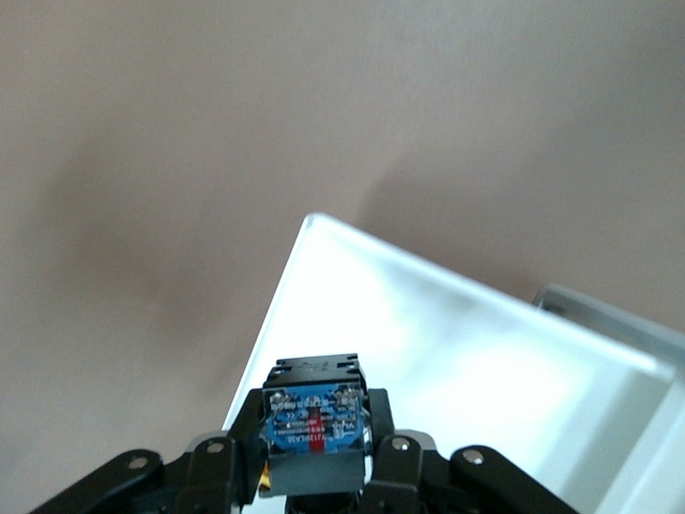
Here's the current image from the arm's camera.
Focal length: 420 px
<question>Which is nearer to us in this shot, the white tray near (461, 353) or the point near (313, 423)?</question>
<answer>the point near (313, 423)</answer>
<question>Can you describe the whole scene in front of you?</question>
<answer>A shiny white tray-like object lies on a plain beige-grey surface, with a grey edge of something visible beside it on the right. Black gripper parts and a small blue circuit board show along the bottom of the view. Soft shadows fall across the surface.</answer>
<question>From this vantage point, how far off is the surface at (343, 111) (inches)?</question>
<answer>~12.5 inches</answer>
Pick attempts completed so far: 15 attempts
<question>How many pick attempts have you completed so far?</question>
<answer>15 attempts</answer>
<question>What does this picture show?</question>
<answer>It shows a glossy white tray-like object on a plain beige-grey surface, with black gripper parts and a blue circuit board in the foreground.</answer>
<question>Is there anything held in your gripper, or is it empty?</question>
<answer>My gripper looks empty, with nothing visible held in it.</answer>
